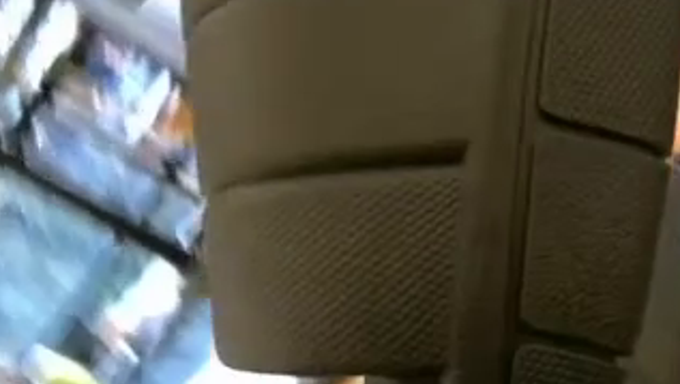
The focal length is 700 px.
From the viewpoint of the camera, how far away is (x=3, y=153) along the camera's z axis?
125.0 centimetres

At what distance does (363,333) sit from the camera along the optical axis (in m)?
0.081

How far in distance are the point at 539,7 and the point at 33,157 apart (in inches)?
51.58

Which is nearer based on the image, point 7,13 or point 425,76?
point 425,76

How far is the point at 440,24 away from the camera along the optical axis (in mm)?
81

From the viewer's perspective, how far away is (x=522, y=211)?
0.251 feet

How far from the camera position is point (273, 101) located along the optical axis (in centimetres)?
8.8

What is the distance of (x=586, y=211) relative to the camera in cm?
7.7

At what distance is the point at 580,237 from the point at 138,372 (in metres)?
2.615

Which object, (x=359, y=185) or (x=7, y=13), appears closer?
(x=359, y=185)

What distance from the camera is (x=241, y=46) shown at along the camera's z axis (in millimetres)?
91

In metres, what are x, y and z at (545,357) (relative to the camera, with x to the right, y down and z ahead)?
(0.024, 0.019, 0.076)

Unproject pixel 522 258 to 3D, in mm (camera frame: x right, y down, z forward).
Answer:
(21, 7, 76)

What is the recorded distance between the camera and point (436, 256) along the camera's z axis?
0.257 feet

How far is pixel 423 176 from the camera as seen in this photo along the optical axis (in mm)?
80

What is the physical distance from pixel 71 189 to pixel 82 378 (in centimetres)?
161.8

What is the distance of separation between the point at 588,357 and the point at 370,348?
2.6 cm

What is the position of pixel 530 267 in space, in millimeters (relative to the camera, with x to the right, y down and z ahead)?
(21, 8, 75)

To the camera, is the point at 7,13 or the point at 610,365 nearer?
the point at 610,365

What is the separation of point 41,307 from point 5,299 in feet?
0.557
